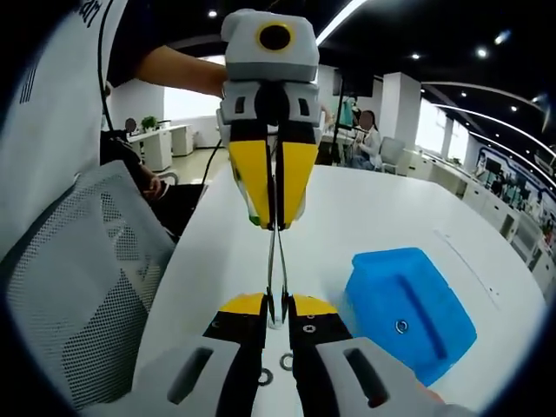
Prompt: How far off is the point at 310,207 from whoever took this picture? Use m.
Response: 0.395

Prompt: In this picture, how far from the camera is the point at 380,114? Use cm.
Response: 362.7

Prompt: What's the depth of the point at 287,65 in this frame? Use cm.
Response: 11.4

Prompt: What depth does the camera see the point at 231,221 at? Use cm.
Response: 32.5

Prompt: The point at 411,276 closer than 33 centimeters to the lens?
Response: yes

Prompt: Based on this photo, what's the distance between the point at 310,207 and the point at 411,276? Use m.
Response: 0.250

